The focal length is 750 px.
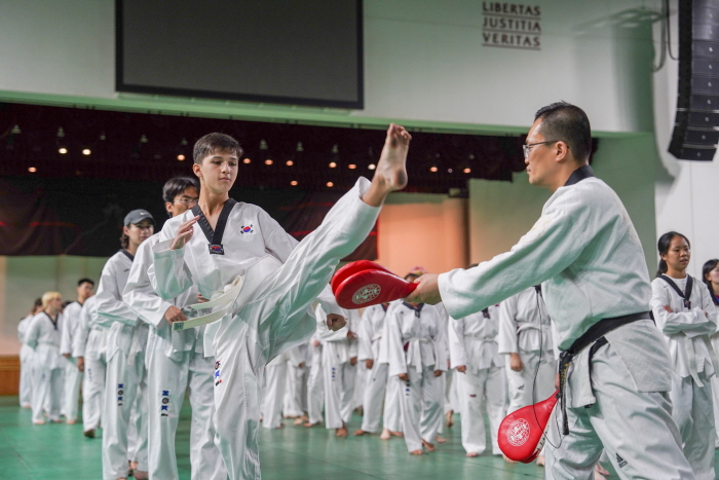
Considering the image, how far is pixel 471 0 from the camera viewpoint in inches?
349

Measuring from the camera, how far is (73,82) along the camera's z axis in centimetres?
738

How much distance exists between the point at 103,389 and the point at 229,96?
3475mm

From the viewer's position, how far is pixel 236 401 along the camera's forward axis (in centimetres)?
319

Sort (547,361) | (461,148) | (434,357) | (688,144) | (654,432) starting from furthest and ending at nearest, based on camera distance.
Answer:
(461,148) → (688,144) → (434,357) → (547,361) → (654,432)

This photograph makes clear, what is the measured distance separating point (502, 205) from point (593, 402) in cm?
1166

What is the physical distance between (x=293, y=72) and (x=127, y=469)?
4.40 m

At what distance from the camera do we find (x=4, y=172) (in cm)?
1130

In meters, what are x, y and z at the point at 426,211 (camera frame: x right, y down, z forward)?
(1.45, -0.62, 16.16)

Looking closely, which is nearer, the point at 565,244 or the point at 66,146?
the point at 565,244

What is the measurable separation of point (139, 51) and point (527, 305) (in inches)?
176

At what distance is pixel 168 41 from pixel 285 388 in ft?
15.6

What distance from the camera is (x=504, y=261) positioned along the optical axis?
233cm

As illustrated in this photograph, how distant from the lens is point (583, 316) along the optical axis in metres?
2.33

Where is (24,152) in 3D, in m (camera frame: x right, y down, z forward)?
(-4.62, -1.20, 10.31)

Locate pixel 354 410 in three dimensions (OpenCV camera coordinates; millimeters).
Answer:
(-74, 2722, 11945)

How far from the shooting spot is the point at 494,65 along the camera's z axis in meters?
8.87

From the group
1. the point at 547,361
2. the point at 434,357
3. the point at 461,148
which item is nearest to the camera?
the point at 547,361

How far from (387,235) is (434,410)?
9.05 metres

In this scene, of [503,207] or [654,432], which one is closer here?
[654,432]

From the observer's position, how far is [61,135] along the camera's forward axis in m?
9.52

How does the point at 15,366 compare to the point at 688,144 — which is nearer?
the point at 688,144

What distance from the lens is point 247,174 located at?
11.6 meters
